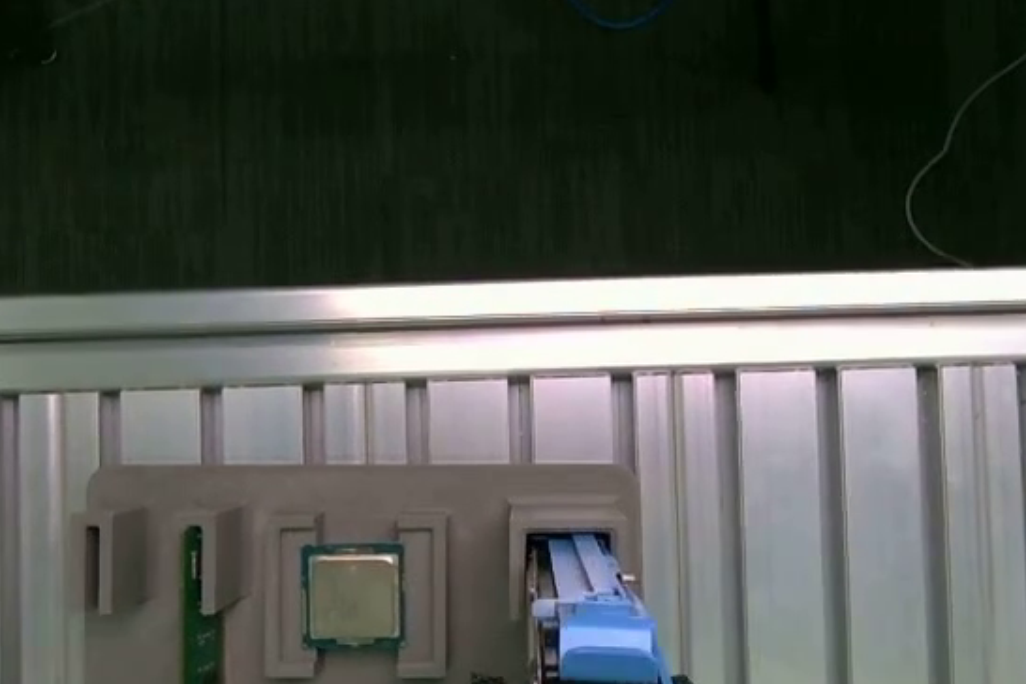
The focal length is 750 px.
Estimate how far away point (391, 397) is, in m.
0.285
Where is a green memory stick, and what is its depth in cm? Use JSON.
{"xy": [200, 675], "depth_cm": 25.9}
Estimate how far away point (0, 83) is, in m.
1.093
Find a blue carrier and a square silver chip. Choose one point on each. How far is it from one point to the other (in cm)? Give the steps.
Blue carrier: pixel (600, 675), depth: about 13.4 cm
Square silver chip: pixel (352, 596), depth: about 26.3 cm
Difference in the image plane: about 8.0 cm
Depth difference = 26.3 - 13.4 = 12.9 cm
Distance = sqrt(difference in the image plane^2 + depth difference^2) = sqrt(8.0^2 + 12.9^2) = 15.2 cm
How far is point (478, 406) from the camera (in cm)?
28.5
